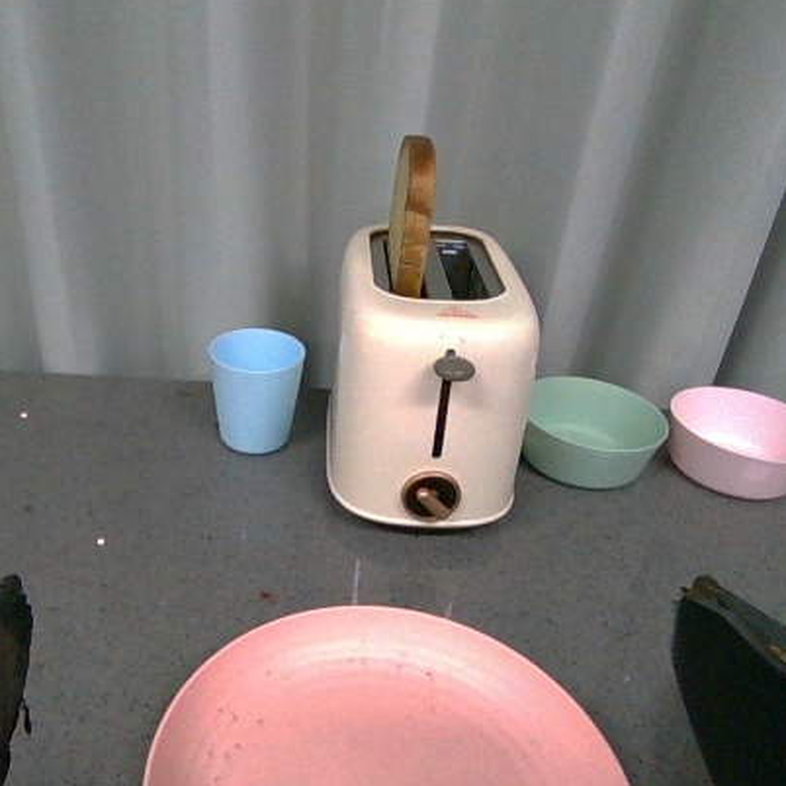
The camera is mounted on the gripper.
Prompt: Find how much the pink round plate located at x=395, y=763 is above or below the end effector axis, per the wrist camera. Use centimetres. Roughly is fine. Use a full sentence.
Response: Viewed through the wrist-mounted camera, the pink round plate located at x=395, y=763 is displaced vertically from the gripper's boresight by 27 cm down.

Prompt: Sideways adjustment for the pink round plate located at x=395, y=763? Use centimetres. Roughly is fine. Use a full sentence.
Response: The left/right displacement of the pink round plate located at x=395, y=763 relative to the tool tip is 5 cm right.

Prompt: What distance along the pointing axis separates the jaws from the pink round plate located at x=395, y=763? Use centimetres. Roughly is fine. Use a full sentence.
Response: The forward distance from the fingertips along the tool axis to the pink round plate located at x=395, y=763 is 18 cm.

